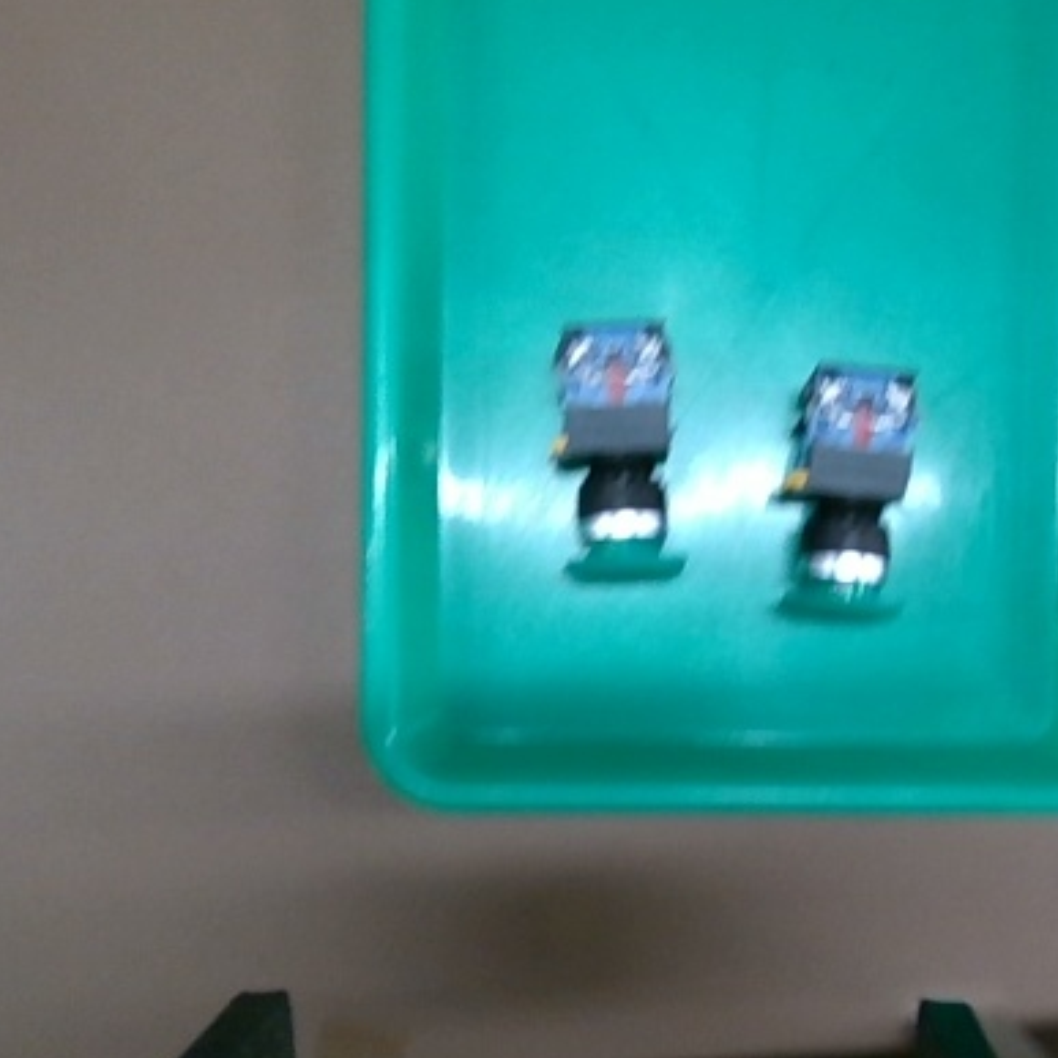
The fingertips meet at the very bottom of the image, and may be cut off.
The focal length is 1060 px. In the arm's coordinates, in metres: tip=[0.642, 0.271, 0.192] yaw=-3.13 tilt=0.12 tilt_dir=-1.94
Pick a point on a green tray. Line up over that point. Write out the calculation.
Green tray: at (906, 173)
Where the gripper would land: (623, 812)
Gap right in the image ≈ 0.099 m
Gap up in the image ≈ 0.216 m
Image right, in the arm's axes = (cos(yaw), sin(yaw)) = (cos(-3.13), sin(-3.13)) = (-1.000, -0.012)
Image up, in the arm's axes = (-sin(yaw), cos(yaw)) = (0.012, -1.000)
Move = gap right × image right + gap up × image up = 0.099 × (-1.000, -0.012) + 0.216 × (0.012, -1.000) = (-0.096, -0.217) m
Target = tip + move = (0.642, 0.271) + (-0.096, -0.217) = (0.546, 0.054) m
Distance to move = √((-0.096)² + (-0.217)²) = 0.237 m
Already lined up (within 0.02 m)? 0.237 ≥ 0.02, so no
